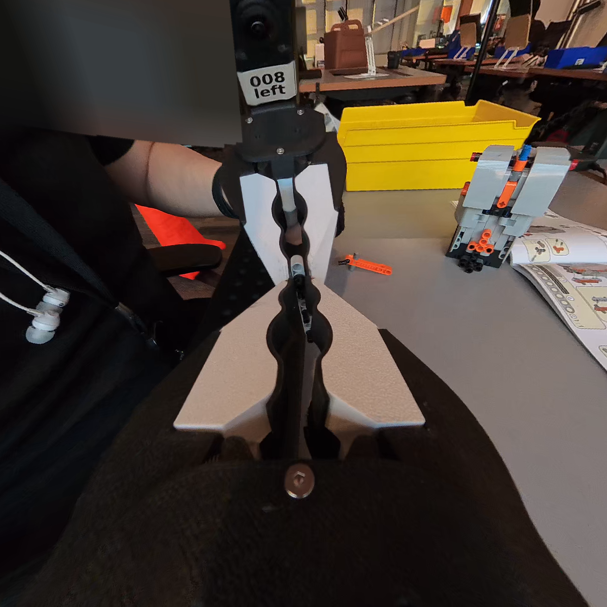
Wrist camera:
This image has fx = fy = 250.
With point <423, 381> as zero, what's the depth of point <5, 240> (cm)? Reply in plain English. Point <5, 240> is 8.0 cm farther back.
If I'm looking through this camera, how far away is point <156, 224> (cm)? Reply in plain English. That's 125.5 cm.
Give me the range from the camera to point <573, 83>. Answer in cm. Reply in plain English. Somewhere near 189.8 cm.
Could you work out the distance between point <573, 83> and point <156, 224> (cm)? Reply in plain English. Looks like 307.7 cm.
What's the straight distance from point <45, 213> over to point <601, 1> (cm)? Reply in plain English. Looks like 793.3 cm.
